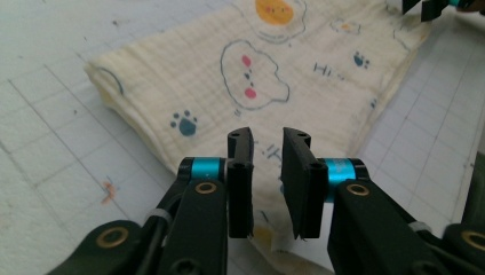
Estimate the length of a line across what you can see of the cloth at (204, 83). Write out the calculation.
True size ~ 15.4 cm
Edge pixels: (120, 48), (358, 147)
Size in the image = sqrt((358 - 120)**2 + (147 - 48)**2) = 258 px
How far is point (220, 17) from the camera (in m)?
0.185
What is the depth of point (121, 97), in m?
0.130
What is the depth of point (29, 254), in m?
0.095
